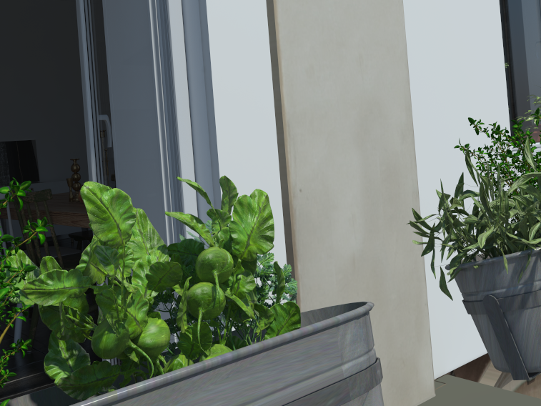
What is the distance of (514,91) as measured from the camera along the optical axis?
3240mm

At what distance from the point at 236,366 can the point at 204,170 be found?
1.40m

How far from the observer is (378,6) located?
2.16m

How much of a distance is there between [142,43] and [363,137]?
13902 millimetres

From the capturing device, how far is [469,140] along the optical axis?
2.71m

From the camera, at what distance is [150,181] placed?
1506cm

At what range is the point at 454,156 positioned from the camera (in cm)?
263

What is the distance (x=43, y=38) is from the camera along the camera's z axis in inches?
294

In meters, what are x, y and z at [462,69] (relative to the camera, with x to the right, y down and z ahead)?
(0.82, -0.57, 2.68)

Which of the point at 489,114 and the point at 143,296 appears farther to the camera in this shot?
the point at 489,114

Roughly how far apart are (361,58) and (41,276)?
1.79 meters

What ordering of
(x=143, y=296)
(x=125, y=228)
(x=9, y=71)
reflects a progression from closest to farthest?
(x=125, y=228) < (x=143, y=296) < (x=9, y=71)

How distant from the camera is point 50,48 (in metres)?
7.52

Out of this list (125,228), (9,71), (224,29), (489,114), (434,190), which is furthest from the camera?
(9,71)

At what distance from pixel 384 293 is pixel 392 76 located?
75cm

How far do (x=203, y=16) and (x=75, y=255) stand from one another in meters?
1.95

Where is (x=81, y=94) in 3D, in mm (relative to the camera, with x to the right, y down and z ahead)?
(-2412, -1373, 7811)

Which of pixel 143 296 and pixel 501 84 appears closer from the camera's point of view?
pixel 143 296

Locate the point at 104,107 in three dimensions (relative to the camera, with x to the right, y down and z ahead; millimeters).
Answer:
(-3759, -2154, 13960)

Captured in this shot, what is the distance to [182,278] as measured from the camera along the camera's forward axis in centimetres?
59

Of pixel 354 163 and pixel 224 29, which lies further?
pixel 354 163

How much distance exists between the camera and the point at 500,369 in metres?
0.91

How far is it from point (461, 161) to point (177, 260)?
2267 millimetres
